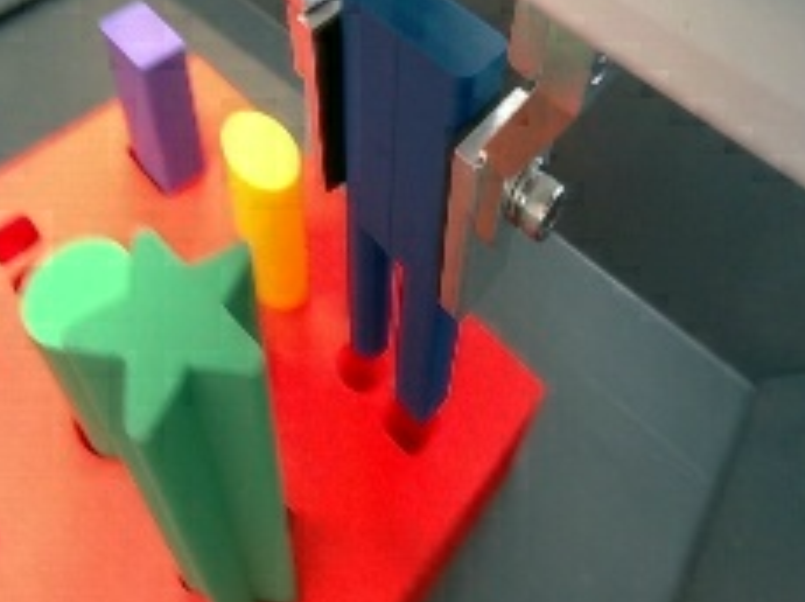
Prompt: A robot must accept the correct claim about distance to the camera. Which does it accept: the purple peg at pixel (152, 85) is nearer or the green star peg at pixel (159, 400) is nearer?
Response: the green star peg is nearer

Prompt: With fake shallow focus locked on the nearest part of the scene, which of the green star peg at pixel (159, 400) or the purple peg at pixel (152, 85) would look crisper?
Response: the green star peg

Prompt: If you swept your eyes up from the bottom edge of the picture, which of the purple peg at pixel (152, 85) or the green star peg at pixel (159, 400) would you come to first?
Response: the green star peg

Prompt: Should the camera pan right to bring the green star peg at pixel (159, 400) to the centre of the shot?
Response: no

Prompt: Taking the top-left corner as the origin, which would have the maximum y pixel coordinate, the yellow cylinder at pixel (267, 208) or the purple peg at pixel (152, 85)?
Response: the yellow cylinder

